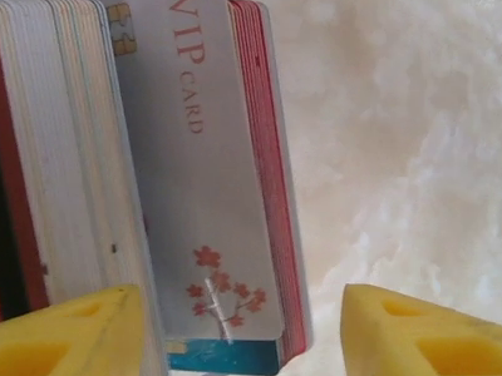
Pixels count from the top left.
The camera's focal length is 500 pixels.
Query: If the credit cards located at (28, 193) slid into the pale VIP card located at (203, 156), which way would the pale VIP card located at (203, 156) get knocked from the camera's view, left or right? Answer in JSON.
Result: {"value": "right"}
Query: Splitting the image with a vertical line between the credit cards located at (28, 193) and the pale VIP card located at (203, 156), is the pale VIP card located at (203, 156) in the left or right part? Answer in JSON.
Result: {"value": "right"}
